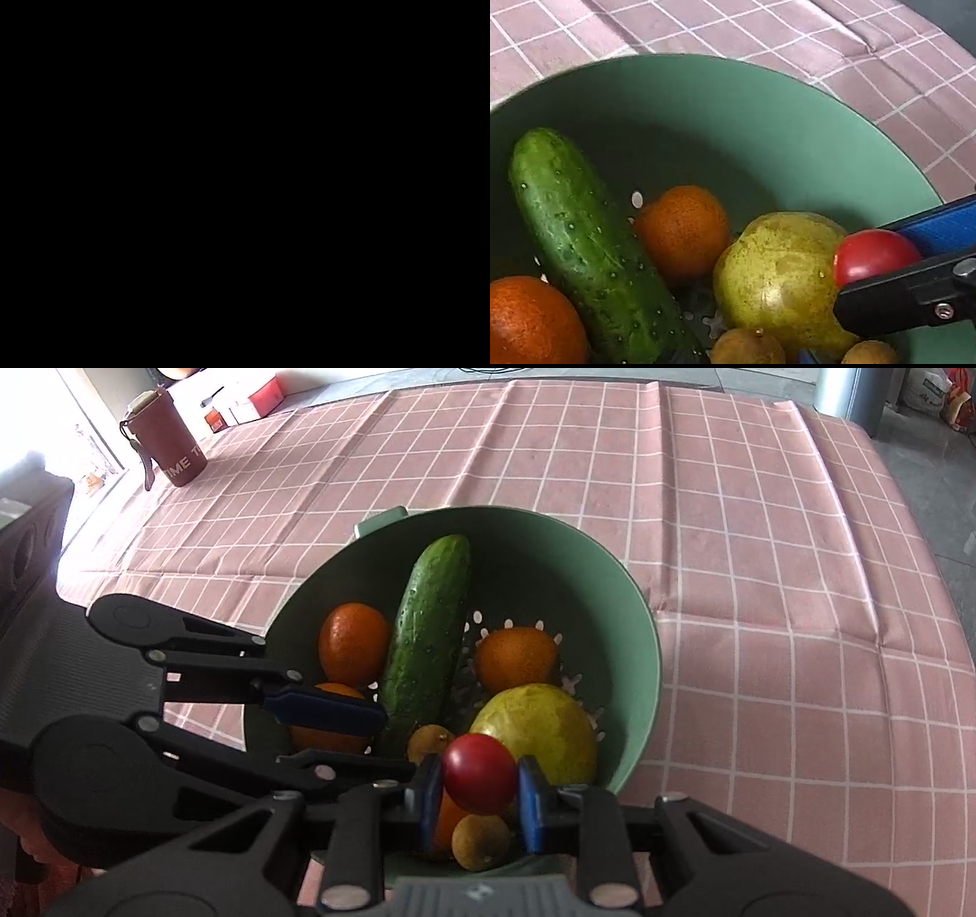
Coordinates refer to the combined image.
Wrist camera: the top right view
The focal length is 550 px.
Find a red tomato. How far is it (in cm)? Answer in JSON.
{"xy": [875, 253], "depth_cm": 16.5}
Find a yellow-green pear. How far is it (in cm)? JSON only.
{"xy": [776, 275], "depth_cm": 20.3}
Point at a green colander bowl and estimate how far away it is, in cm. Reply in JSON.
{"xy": [666, 91], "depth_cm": 23.5}
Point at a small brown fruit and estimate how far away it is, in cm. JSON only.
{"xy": [748, 361], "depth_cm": 18.7}
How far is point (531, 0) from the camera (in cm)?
36.6
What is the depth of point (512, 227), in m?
0.198
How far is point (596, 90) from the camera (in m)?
0.219
